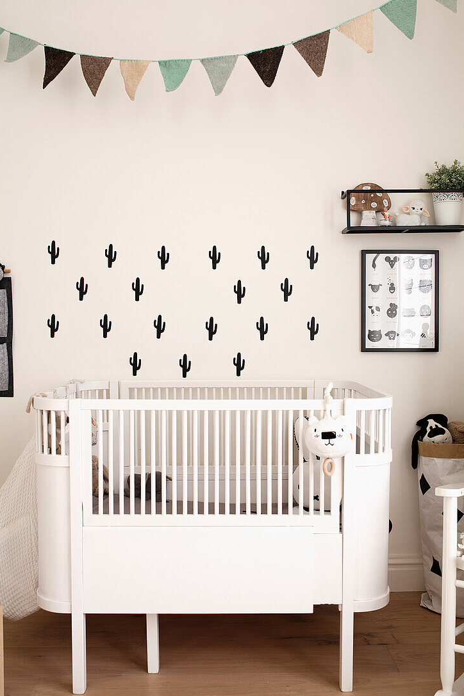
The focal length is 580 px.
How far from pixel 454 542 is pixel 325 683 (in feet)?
1.97

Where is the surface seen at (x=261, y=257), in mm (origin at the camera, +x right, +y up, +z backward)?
(127, 396, -2521)

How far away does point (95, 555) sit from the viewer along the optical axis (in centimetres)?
171

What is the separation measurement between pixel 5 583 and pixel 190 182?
1.71 m

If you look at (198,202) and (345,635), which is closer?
(345,635)

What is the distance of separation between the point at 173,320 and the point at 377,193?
1.03 metres

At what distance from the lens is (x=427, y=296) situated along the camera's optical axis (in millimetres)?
2521

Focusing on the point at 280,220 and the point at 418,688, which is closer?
the point at 418,688

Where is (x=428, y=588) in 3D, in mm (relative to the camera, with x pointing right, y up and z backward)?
(789, -966, -2327)

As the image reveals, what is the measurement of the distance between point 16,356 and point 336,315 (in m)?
1.41

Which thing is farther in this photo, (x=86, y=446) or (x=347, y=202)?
(x=347, y=202)

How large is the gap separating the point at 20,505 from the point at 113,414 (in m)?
0.57

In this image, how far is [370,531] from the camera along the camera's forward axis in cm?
173

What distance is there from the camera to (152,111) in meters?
2.49

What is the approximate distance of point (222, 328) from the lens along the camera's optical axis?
8.32 feet

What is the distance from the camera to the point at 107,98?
2487 millimetres

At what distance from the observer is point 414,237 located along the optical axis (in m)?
2.52

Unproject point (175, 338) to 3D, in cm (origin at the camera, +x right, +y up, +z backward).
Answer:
(-25, 4, -253)

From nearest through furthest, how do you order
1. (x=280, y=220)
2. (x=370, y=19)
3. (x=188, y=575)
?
(x=188, y=575) < (x=370, y=19) < (x=280, y=220)

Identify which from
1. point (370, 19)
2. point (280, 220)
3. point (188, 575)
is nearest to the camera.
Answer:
point (188, 575)

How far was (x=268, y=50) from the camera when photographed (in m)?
2.30

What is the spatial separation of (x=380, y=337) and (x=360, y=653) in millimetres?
1239

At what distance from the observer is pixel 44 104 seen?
249 centimetres
